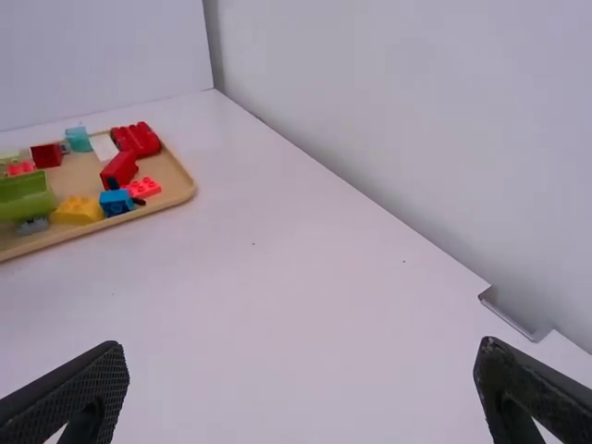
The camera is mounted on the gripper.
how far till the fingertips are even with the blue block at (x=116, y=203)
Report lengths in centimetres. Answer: 34 centimetres.
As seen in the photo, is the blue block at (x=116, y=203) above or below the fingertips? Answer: Above.
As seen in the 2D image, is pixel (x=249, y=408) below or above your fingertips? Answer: Below.
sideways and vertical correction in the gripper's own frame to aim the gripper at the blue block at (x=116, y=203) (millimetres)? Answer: 224 millimetres to the left / 94 millimetres down.
